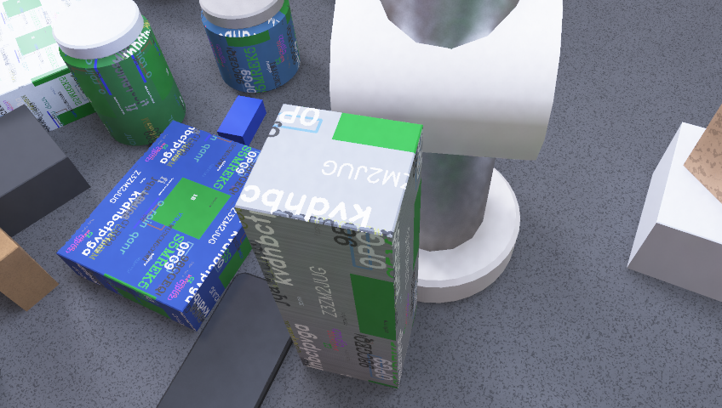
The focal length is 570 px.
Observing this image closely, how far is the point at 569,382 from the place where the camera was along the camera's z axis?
1.354 ft

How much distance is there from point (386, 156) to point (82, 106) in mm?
454

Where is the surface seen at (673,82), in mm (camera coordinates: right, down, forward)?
(319, -125, 579)

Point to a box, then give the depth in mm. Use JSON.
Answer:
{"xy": [340, 236], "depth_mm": 256}

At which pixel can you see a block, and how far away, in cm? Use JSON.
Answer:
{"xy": [243, 120], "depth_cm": 56.1}

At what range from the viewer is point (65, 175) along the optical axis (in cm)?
52.1

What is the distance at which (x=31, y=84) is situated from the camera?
55.0 cm

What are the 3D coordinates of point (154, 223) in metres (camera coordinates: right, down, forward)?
(-0.172, 0.016, 0.472)

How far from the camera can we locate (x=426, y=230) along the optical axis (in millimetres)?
421

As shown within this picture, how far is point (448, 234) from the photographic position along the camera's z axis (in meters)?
0.424

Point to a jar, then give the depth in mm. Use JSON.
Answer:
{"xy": [119, 68], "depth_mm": 493}

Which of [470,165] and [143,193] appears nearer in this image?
[470,165]

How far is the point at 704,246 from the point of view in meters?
0.403

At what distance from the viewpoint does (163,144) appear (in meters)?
0.523

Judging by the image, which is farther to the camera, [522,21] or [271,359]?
[271,359]

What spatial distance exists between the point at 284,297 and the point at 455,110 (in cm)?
14.5

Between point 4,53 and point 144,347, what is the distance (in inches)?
13.92

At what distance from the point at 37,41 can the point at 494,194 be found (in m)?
0.488

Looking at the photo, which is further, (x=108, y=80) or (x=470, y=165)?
(x=108, y=80)

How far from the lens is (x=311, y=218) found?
0.827ft
